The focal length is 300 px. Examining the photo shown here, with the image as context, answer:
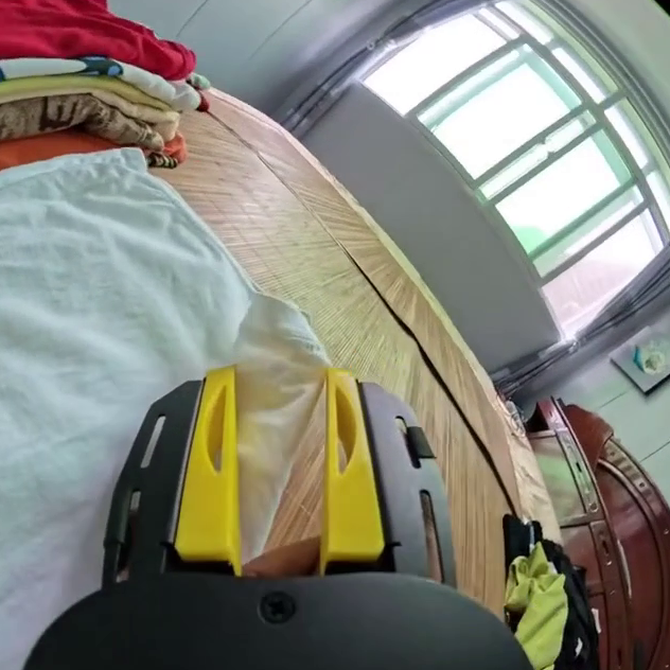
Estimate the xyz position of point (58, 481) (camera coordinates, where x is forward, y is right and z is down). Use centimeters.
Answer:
(7.0, -10.4, 5.3)

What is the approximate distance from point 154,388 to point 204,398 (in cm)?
6.1

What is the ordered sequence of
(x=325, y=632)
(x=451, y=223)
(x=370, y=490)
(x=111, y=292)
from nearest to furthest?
(x=325, y=632)
(x=370, y=490)
(x=111, y=292)
(x=451, y=223)

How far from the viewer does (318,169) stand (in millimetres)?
1178

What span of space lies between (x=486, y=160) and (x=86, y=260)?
2409mm

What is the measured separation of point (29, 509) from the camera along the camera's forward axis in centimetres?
5.5

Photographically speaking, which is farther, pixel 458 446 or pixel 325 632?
pixel 458 446

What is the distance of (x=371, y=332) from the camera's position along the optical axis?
0.464 metres

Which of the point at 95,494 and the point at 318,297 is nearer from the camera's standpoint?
the point at 95,494

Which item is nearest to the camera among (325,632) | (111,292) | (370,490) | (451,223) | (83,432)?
(325,632)

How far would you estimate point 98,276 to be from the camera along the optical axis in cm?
13.0

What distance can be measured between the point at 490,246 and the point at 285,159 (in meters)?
1.761

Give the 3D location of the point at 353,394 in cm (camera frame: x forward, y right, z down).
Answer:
(10.2, 0.7, 2.0)

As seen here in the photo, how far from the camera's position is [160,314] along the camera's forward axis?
0.509 feet

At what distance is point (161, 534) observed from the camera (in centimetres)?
4.9

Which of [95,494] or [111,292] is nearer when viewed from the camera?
[95,494]

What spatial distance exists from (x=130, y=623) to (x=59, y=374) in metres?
0.112

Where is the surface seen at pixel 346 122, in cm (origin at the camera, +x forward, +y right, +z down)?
(183.6, 13.3, -149.5)

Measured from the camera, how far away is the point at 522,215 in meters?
1.916

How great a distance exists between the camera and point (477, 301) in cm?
218.6

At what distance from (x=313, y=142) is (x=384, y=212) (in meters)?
0.699

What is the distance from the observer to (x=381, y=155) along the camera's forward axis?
74.16 inches

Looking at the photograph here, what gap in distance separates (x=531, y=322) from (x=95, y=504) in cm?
272.3
